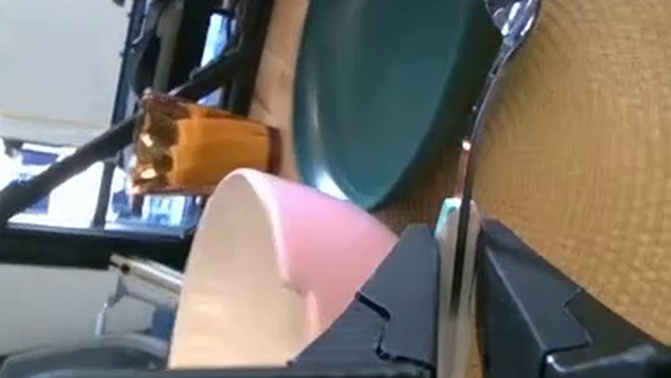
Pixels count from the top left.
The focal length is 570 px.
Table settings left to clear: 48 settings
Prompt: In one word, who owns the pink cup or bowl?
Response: Unknown

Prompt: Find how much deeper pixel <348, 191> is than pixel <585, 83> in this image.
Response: approximately 0.123 m

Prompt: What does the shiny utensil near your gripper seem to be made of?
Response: Shiny metal

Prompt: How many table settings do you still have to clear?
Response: 48 settings

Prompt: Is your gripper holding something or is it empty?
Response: The gripper is holding a spoon-like utensil between its fingers.

